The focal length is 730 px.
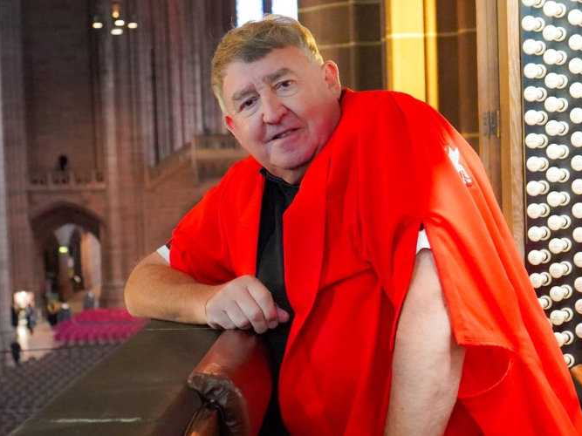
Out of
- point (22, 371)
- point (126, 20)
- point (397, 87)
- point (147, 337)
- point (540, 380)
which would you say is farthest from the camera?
point (126, 20)

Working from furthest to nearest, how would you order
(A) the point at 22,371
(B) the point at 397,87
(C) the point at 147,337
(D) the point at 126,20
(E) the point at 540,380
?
(D) the point at 126,20
(A) the point at 22,371
(B) the point at 397,87
(C) the point at 147,337
(E) the point at 540,380

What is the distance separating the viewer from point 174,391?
829mm

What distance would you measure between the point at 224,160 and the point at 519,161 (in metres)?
13.1

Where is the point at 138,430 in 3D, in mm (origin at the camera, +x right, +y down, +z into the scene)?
(-148, 206, 702)

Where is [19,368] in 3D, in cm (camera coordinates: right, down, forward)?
(-389, 216, 1032)

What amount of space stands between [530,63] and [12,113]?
598 inches

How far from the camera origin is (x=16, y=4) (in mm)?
15210

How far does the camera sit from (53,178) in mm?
15473

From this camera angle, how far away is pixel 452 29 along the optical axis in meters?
2.16

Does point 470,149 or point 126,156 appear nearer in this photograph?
point 470,149

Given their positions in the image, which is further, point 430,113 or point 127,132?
point 127,132

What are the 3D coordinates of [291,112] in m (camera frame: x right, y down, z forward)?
(0.00, -0.17, 1.17)

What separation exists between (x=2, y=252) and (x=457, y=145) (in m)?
13.1

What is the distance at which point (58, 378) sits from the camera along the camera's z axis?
30.9ft

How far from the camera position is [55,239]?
16.2m

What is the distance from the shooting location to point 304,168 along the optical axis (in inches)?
47.6

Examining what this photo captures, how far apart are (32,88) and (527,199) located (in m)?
15.7

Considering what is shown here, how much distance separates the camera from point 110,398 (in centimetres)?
79

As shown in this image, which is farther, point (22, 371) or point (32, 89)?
point (32, 89)

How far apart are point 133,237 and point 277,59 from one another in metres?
14.5

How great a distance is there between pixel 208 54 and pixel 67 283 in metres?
6.09

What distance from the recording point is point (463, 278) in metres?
0.89
